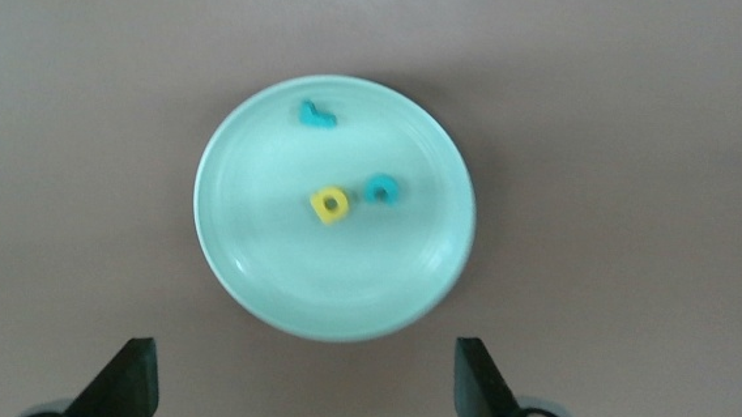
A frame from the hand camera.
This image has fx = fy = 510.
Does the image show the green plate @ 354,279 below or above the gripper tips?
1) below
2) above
2)
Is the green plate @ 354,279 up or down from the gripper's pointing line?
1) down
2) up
1)
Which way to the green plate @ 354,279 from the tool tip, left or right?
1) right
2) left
1)
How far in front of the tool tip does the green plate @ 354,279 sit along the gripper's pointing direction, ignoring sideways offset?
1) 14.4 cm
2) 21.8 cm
2)
